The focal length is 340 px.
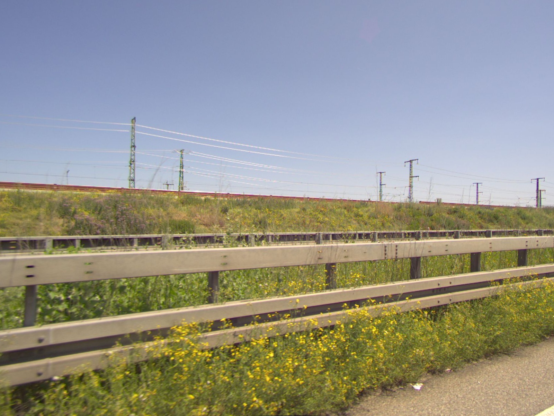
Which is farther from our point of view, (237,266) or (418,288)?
(418,288)

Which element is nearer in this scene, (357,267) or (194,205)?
(357,267)

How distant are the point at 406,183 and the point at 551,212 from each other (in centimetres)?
2446

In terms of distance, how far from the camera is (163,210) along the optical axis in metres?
26.7

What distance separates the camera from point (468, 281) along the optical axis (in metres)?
4.24

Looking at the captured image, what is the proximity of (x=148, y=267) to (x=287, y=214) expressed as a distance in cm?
2930

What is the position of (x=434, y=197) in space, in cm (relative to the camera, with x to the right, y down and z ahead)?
(2257, -141, 4798)

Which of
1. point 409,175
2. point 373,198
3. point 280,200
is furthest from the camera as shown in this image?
point 409,175

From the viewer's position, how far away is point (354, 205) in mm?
37977

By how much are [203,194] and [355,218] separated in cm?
1559

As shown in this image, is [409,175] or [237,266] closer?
[237,266]

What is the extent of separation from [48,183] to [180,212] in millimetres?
11354

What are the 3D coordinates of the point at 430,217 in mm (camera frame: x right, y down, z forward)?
(18311, 1110, 39939)

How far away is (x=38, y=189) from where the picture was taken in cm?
2735

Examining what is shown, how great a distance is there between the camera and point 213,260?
113 inches

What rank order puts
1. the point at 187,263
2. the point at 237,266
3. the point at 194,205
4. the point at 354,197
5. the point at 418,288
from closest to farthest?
1. the point at 187,263
2. the point at 237,266
3. the point at 418,288
4. the point at 194,205
5. the point at 354,197

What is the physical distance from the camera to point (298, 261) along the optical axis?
3282 millimetres

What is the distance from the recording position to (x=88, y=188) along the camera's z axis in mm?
30061

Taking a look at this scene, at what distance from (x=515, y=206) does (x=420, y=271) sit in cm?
6408

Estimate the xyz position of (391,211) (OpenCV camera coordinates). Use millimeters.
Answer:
(13083, 382, 38491)

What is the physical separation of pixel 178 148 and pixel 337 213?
45528 mm

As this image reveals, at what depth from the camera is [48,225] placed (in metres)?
21.8

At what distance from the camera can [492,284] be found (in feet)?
14.5
